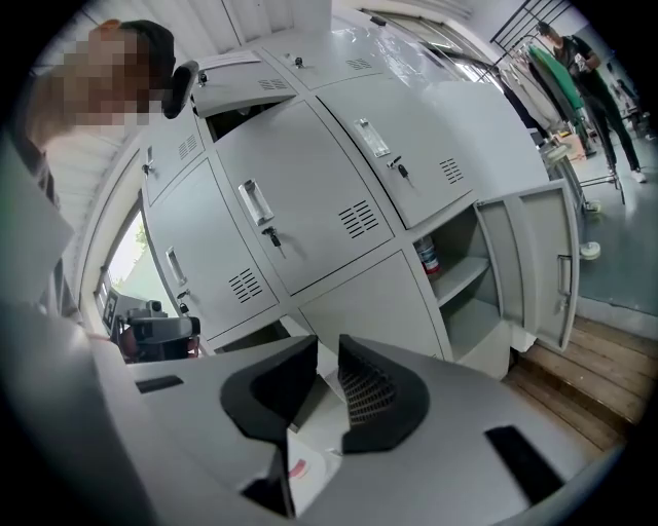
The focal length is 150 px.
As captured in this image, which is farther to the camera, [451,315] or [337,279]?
[451,315]

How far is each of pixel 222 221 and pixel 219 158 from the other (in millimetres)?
170

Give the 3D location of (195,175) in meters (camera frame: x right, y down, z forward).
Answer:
(-0.353, -0.221, 0.304)

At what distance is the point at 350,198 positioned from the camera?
316 mm

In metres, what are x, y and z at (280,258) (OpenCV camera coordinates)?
(-0.105, -0.001, 0.323)

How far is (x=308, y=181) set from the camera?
312mm

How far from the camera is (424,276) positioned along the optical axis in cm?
33.2

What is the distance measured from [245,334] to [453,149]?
740 mm

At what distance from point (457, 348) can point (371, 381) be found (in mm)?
631

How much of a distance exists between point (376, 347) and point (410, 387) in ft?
0.134

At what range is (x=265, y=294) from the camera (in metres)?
0.328

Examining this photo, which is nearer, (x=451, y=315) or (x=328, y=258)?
(x=328, y=258)

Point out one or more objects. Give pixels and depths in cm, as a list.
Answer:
- bottle (426, 257): 49.3 cm

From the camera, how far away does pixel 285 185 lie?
312 millimetres

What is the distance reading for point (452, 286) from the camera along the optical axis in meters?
0.413

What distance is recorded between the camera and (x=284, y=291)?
32.8 cm

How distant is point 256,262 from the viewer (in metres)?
0.323

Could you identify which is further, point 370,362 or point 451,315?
point 451,315
